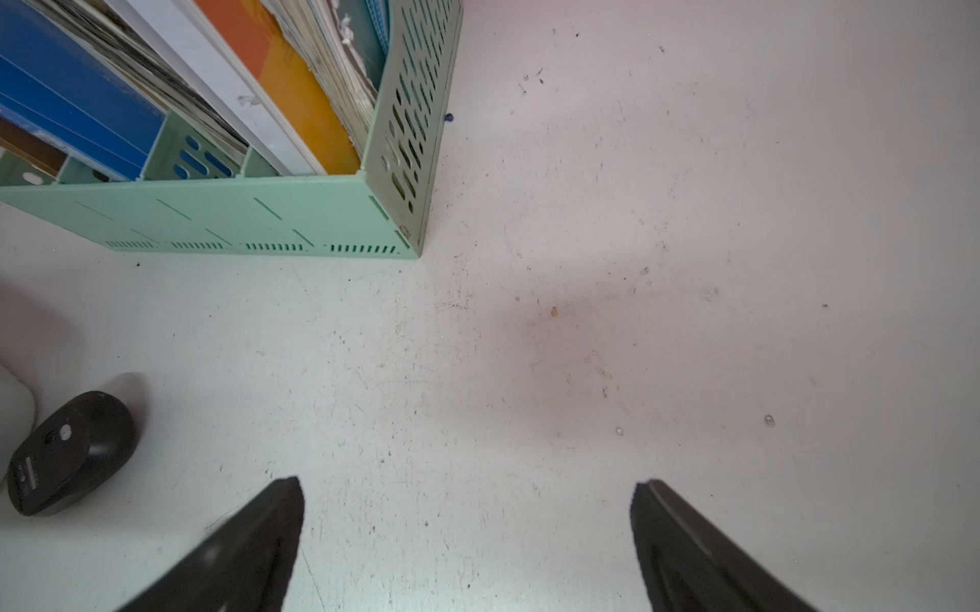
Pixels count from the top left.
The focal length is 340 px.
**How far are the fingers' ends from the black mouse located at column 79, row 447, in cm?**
31.4

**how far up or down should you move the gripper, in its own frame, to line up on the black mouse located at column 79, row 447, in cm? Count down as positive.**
10.2

